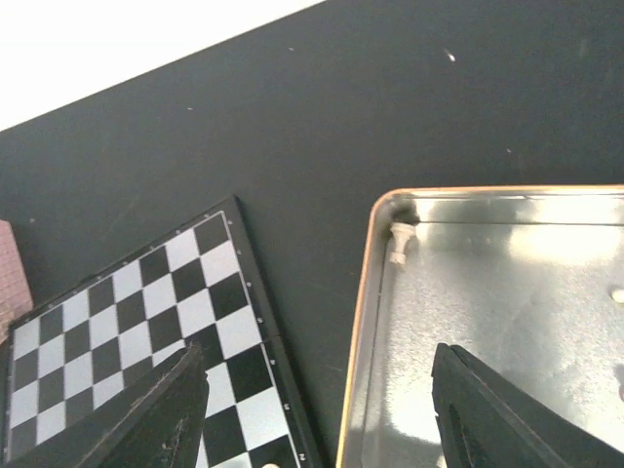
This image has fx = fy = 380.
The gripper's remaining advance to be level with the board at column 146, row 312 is 0.194 m.
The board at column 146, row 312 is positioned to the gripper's left.
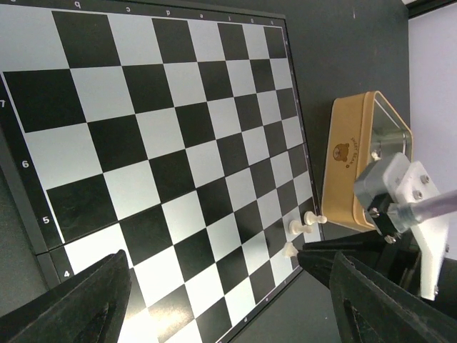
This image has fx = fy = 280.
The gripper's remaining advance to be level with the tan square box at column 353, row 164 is 0.255 m.
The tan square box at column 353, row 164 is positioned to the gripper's right.
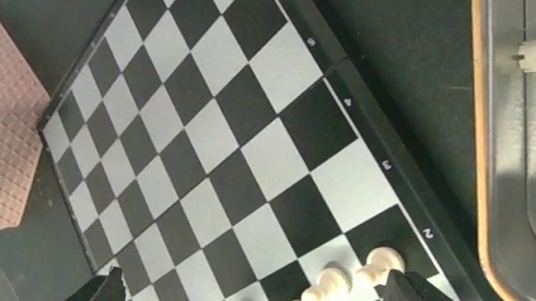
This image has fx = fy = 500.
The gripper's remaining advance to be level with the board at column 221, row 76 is 0.181 m.
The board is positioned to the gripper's left.
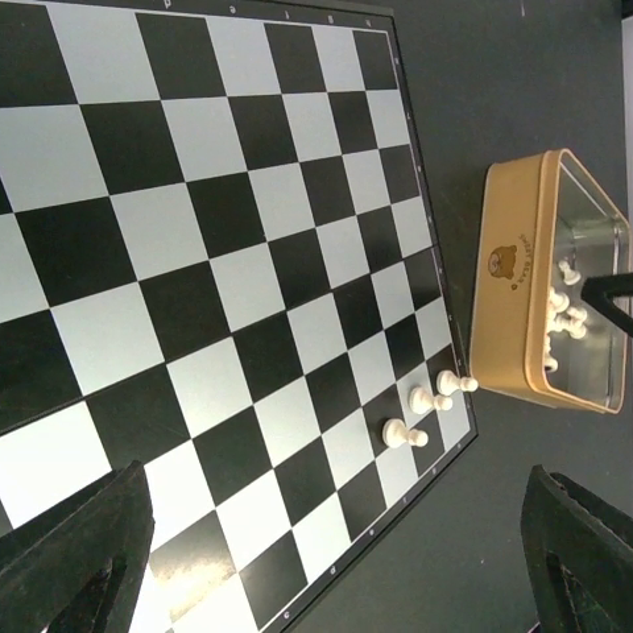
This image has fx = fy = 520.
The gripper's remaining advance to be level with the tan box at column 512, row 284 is 0.273 m.
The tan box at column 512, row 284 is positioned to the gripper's right.
